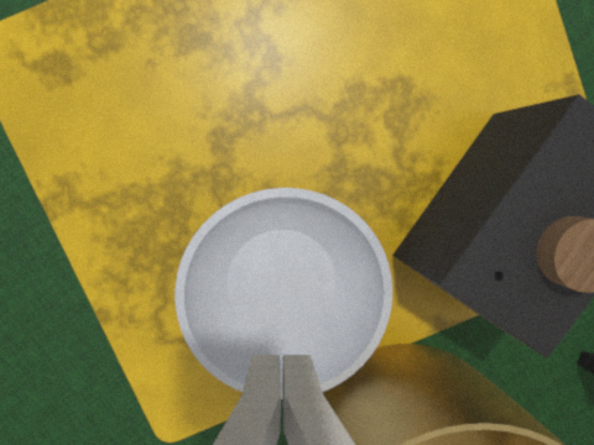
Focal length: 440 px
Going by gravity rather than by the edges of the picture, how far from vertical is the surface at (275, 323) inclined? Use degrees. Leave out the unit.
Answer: 90
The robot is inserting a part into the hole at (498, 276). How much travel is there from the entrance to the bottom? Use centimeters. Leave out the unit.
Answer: 0.5
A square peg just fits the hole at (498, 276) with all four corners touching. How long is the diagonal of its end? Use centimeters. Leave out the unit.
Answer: 0.4
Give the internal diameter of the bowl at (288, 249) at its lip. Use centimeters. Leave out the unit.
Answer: 10.3
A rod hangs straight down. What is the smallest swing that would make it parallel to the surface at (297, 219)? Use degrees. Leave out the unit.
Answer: 48
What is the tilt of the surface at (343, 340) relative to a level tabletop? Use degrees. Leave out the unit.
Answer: 51
